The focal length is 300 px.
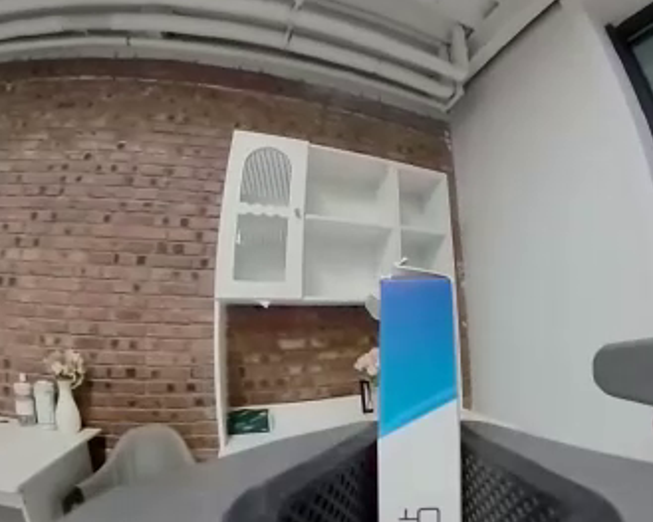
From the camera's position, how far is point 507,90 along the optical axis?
4.591ft

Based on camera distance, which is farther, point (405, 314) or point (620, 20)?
point (620, 20)

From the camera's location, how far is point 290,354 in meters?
1.404

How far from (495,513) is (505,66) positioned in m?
2.105

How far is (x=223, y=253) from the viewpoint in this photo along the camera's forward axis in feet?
3.625

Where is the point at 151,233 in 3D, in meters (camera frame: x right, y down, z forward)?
(-0.806, -0.125, 1.362)

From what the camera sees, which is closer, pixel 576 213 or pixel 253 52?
pixel 576 213

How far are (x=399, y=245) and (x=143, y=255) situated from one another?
1157mm

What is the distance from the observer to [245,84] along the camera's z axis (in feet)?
5.347

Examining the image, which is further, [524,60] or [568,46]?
[524,60]

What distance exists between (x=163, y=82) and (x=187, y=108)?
237 millimetres

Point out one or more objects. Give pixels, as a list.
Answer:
- brick wall (34, 259)

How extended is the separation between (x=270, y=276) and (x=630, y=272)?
1.343 meters

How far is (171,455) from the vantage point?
41.45 inches

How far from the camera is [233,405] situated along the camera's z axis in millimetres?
1293

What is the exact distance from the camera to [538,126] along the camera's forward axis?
1169 mm

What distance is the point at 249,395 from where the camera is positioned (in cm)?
131.9

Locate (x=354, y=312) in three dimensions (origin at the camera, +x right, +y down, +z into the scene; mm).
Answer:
(136, 264, 1518)
